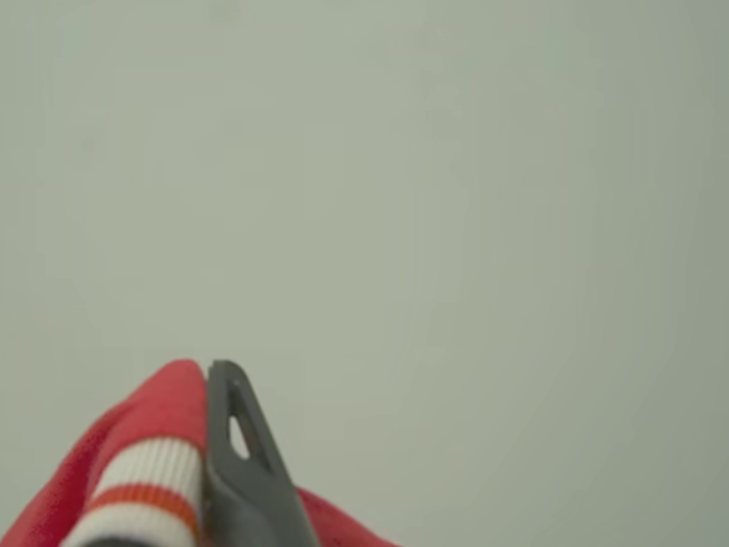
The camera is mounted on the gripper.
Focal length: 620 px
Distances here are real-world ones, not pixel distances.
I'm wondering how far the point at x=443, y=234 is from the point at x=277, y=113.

0.153 m

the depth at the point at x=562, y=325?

0.444 m

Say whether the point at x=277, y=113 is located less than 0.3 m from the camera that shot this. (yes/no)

no

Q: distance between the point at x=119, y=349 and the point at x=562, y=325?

0.343 m

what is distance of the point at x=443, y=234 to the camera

0.456 m

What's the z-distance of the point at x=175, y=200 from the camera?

0.483 m

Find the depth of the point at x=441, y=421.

0.464 m

